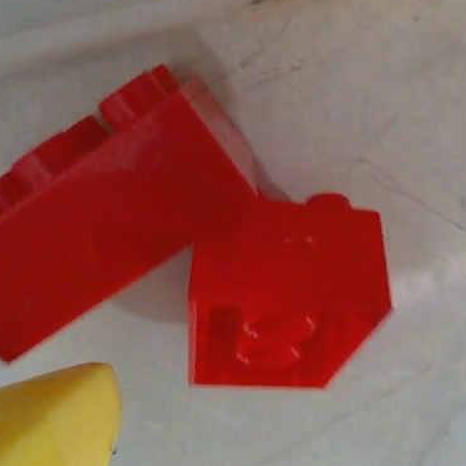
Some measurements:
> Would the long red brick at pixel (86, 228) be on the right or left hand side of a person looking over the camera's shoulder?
left
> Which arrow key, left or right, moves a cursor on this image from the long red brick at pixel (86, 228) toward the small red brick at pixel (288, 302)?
right
